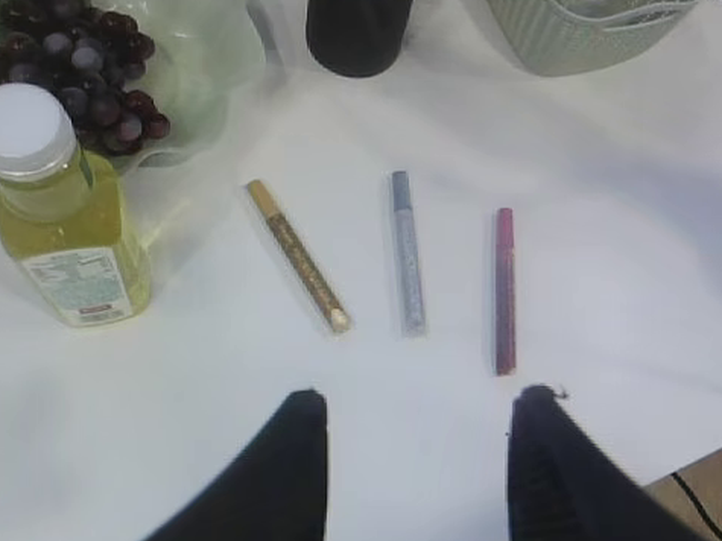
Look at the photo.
Of the glue sticks seen at x=406, y=271 and point x=301, y=441, the camera is closer to point x=301, y=441.
In camera coordinates, point x=251, y=520 has a depth of 83 millimetres.
The nearer to the camera, of point x=154, y=43 and point x=28, y=132, is point x=28, y=132.
In this image, the depth of point x=187, y=348 is roughly 508 millimetres.
